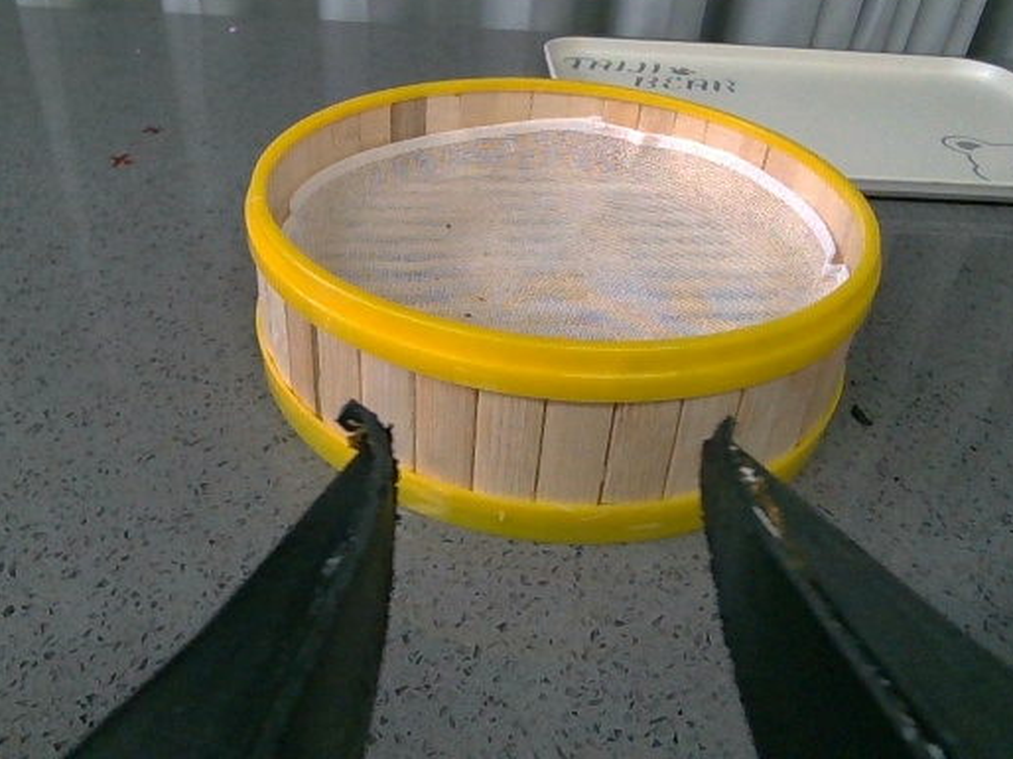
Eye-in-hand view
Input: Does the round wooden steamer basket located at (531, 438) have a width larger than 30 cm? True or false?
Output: false
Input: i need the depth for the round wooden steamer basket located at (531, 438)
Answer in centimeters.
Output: ~20.3 cm
